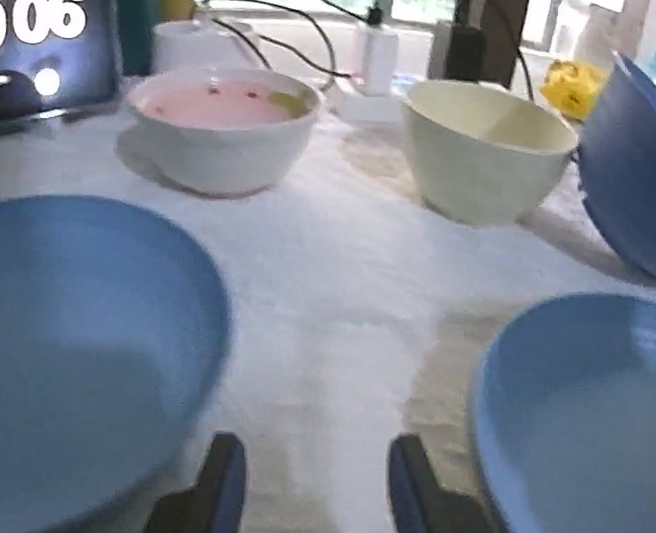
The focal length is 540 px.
is point (517,453) closer than 37 centimeters to the camera
Yes or no?
Answer:
yes
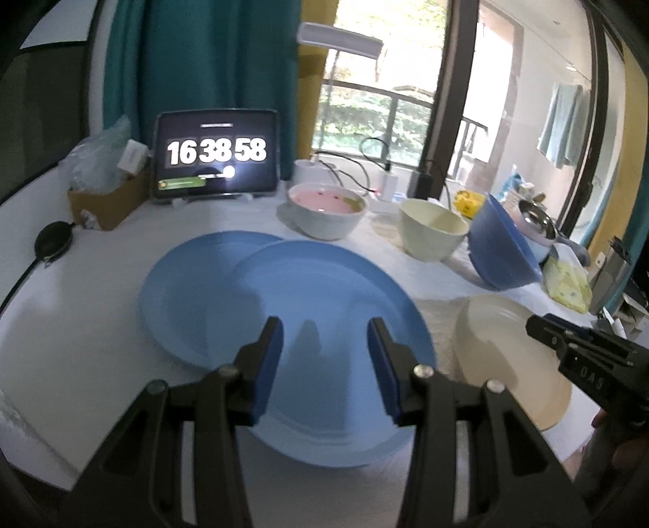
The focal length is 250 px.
is point (175,126) closer than 20 centimeters to the camera
Yes or no?
Answer:
no
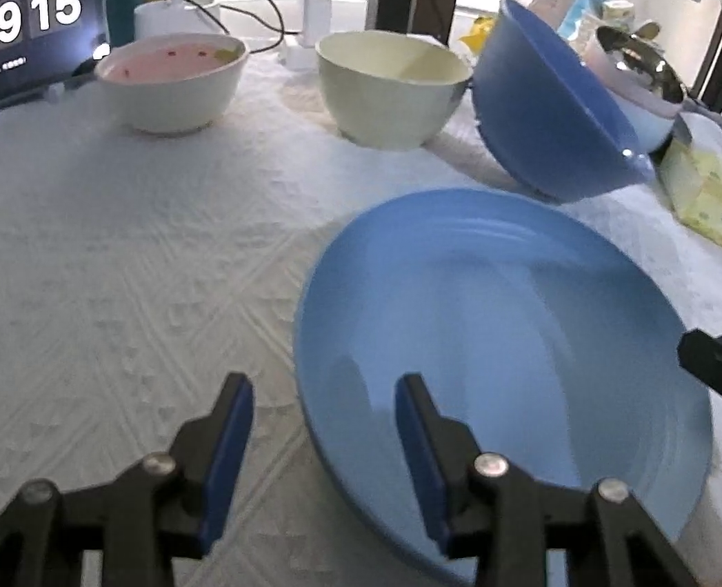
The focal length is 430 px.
is point (315,496) closer than 30 centimeters to the camera
Yes or no?
Answer:
yes
